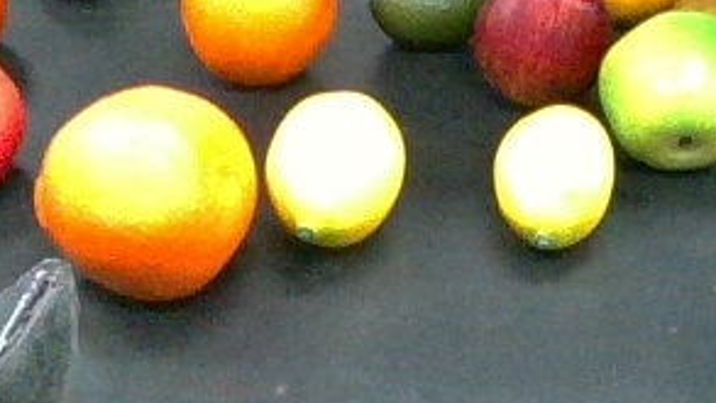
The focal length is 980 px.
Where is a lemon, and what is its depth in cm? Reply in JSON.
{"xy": [336, 167], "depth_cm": 47.1}
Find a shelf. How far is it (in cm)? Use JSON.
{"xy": [411, 365], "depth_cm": 42.5}
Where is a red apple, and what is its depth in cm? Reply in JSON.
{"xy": [541, 28], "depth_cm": 57.5}
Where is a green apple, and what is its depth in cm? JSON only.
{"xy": [678, 89], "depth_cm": 51.9}
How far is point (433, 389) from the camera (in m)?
0.413
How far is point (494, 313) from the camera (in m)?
0.452
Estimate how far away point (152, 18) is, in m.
0.713
